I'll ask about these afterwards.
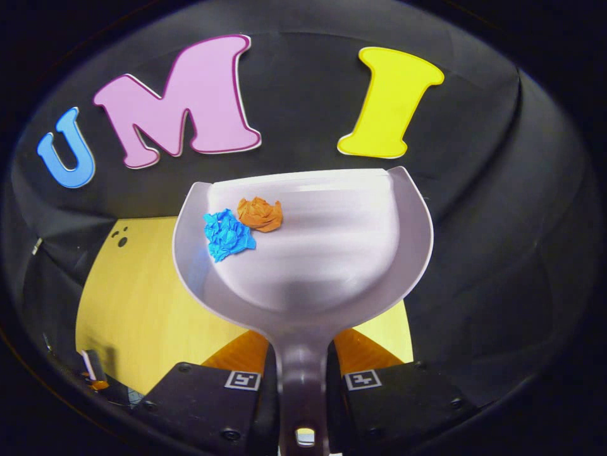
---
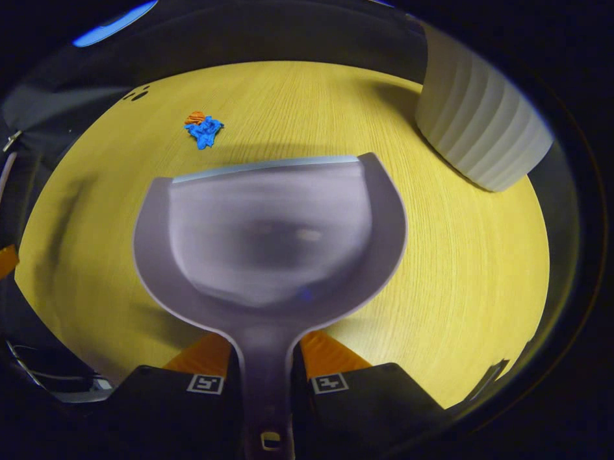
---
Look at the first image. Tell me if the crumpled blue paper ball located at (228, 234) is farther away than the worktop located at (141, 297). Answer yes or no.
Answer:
no
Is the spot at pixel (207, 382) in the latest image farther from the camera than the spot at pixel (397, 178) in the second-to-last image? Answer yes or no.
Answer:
no
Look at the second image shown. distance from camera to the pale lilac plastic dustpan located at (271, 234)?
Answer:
roughly 15.7 centimeters
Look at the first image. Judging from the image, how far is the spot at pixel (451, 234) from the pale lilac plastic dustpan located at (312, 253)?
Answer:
roughly 61.2 centimeters
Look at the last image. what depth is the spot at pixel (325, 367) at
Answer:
roughly 7.7 centimeters
